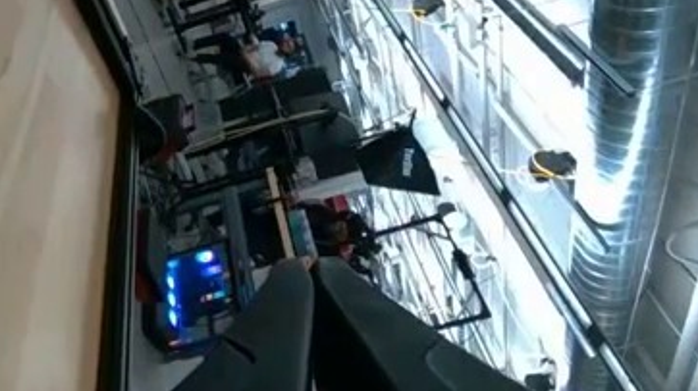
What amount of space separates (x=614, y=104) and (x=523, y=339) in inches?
86.41

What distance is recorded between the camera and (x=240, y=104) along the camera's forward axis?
436.4 cm

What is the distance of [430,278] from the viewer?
15.384ft

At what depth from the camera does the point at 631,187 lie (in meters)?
3.797

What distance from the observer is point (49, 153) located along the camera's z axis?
18.69 inches

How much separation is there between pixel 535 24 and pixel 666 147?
1088mm

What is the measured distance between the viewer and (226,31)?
4706 millimetres

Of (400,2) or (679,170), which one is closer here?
(679,170)

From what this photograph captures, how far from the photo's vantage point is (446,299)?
4679mm

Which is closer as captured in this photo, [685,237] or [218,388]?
[218,388]

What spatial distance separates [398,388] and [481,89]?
5.124 meters

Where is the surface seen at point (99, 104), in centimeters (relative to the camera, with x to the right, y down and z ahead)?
(-27.4, -10.0, 65.3)

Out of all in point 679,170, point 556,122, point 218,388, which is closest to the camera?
point 218,388

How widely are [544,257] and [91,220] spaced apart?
14.548 ft

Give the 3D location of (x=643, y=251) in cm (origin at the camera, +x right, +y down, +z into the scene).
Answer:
(174.3, 33.6, 417.3)

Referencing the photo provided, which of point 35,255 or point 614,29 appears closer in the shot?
point 35,255

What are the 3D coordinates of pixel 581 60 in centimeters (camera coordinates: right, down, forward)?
(133.5, -79.7, 396.9)

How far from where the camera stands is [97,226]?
21.42 inches

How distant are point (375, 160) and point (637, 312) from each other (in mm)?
2197

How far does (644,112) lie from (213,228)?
8.060 feet

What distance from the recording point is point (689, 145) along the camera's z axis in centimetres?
375.4

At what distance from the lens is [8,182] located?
39.1 centimetres

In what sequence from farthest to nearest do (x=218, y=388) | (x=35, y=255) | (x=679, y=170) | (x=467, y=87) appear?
(x=467, y=87) > (x=679, y=170) > (x=35, y=255) > (x=218, y=388)
